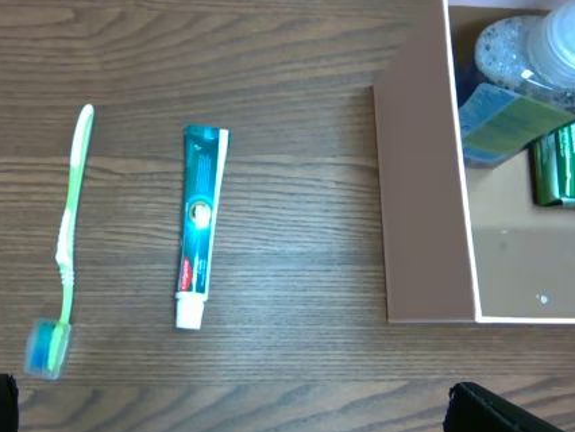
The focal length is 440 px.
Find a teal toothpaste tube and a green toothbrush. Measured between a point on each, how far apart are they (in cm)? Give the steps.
Teal toothpaste tube: pixel (204, 138), depth: about 31.7 cm
Green toothbrush: pixel (51, 332), depth: about 27.9 cm
Offset in the image plane: about 16.3 cm
Depth offset = 31.7 - 27.9 = 3.8 cm
Distance = sqrt(offset in the image plane^2 + depth offset^2) = sqrt(16.3^2 + 3.8^2) = 16.7 cm
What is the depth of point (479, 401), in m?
0.08
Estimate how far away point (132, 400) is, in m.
0.29
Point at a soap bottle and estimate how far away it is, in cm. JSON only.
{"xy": [537, 80], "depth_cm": 23.1}
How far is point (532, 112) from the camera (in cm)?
24.9
